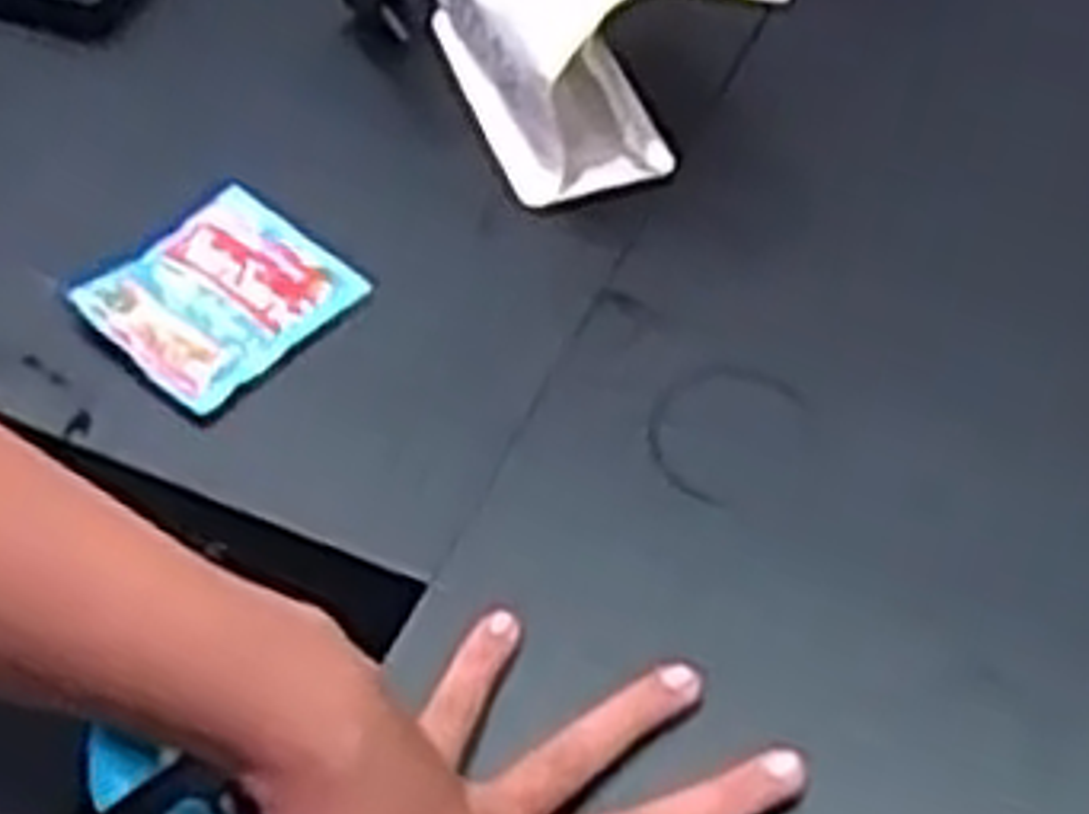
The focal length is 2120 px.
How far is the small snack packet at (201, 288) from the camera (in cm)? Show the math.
Edges: (127, 363), (302, 231)
Physical size ≈ 8.3 cm
Size in the image = √((302 - 127)² + (363 - 231)²) = 219 px
Distance = focal length × physical size / size in the image = 2120 × 8.3 / 219 = 80.3 cm
